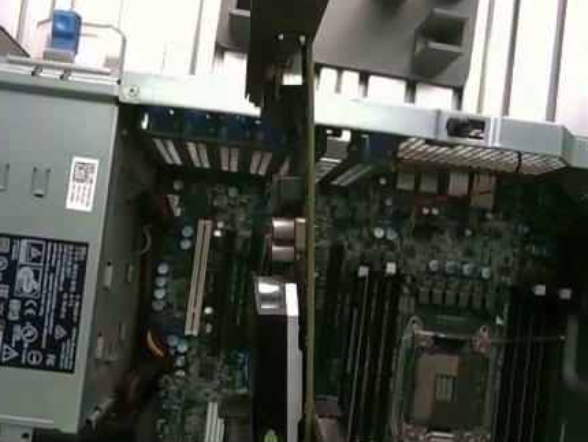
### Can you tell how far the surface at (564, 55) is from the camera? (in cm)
48

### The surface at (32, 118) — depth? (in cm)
26

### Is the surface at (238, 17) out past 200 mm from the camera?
yes

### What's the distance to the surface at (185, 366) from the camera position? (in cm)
40

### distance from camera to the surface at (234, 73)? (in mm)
440

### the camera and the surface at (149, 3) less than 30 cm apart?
no

